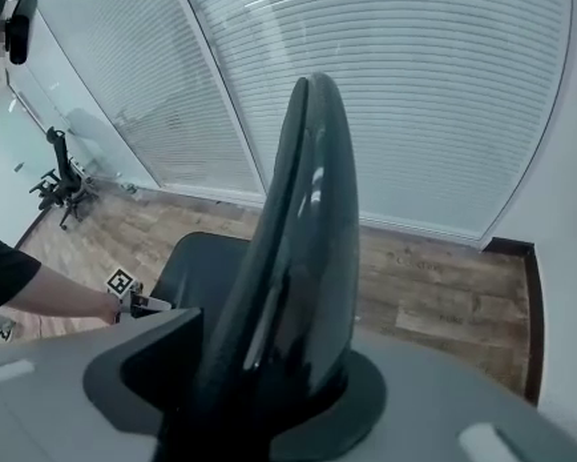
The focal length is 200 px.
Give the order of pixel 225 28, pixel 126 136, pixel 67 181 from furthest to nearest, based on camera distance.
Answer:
pixel 67 181, pixel 126 136, pixel 225 28

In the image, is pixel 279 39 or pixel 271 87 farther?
pixel 271 87

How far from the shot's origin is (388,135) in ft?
2.10

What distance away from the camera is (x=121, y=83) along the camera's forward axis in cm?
69.7

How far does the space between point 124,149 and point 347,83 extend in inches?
67.73

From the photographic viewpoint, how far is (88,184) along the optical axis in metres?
2.12

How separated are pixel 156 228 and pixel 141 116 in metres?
0.83

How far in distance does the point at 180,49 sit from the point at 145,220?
1339 millimetres

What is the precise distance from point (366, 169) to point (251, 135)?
1.665 feet

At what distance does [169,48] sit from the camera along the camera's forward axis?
528mm

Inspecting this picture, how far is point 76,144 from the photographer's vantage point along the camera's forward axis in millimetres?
1479

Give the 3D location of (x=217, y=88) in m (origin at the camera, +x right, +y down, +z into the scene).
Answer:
(-0.267, -0.583, 0.665)

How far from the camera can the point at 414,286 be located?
82.8 cm

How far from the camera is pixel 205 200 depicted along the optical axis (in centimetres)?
138.3

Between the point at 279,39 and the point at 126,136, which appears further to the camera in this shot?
the point at 126,136

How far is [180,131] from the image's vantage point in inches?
36.53

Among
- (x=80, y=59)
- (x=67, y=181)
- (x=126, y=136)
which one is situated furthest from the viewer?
(x=67, y=181)

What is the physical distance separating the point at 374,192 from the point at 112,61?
1.50 meters

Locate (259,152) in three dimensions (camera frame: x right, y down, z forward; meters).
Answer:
(-0.125, -0.368, 0.891)

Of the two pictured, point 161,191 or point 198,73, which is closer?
point 198,73

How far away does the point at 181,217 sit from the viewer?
4.343ft

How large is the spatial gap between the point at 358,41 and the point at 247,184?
0.88 metres

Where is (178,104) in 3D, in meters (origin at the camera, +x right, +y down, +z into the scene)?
(-0.519, -0.629, 0.775)
